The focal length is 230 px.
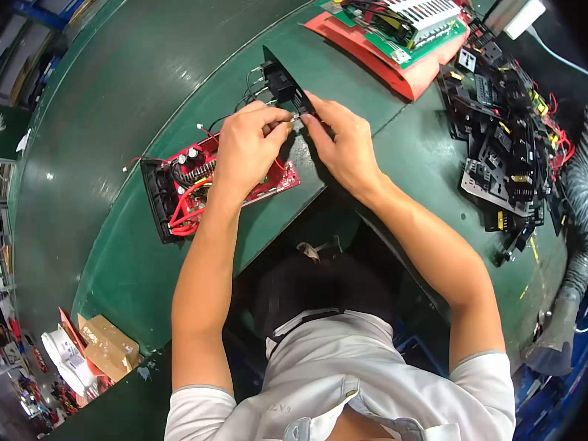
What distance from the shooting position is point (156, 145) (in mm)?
333

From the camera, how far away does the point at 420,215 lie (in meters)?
0.25

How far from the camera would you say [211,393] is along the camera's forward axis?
19.4 centimetres

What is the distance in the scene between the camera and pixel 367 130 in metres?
0.24

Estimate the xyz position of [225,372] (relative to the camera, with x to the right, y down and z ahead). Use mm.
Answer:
(-94, 215, 256)

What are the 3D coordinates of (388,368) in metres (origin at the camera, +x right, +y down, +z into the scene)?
(0.125, 0.186, 0.224)

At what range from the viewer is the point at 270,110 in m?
0.24

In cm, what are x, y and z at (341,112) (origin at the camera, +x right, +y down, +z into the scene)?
(5.5, -12.1, 23.0)

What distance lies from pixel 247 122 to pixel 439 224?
264mm

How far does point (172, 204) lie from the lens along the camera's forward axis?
306 mm

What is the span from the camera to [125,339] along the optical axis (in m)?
0.35

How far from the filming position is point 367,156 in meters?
0.24

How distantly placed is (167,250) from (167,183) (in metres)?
0.12

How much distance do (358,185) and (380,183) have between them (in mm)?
32

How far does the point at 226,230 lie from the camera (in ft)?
0.83

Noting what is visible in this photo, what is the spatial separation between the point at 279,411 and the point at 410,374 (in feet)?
0.54
